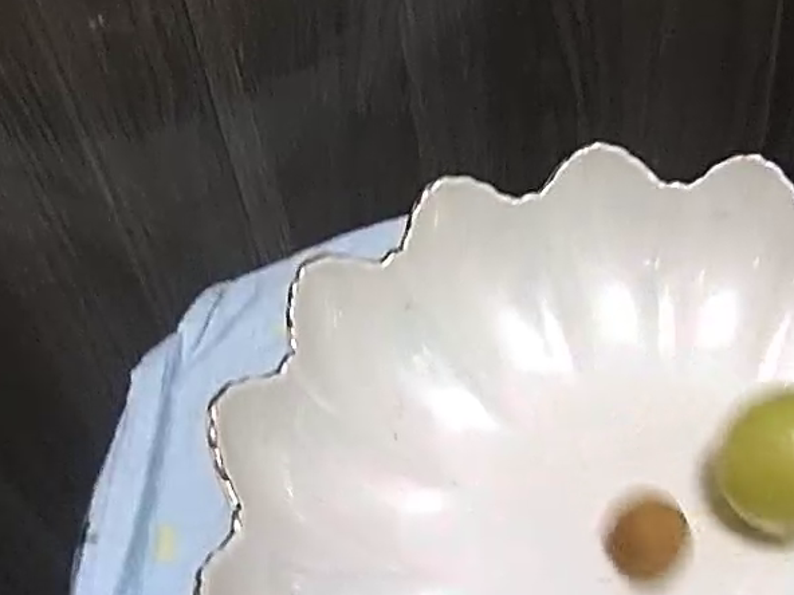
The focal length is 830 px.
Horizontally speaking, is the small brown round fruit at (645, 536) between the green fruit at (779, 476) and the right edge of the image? no
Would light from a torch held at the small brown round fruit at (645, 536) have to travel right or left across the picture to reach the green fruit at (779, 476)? right
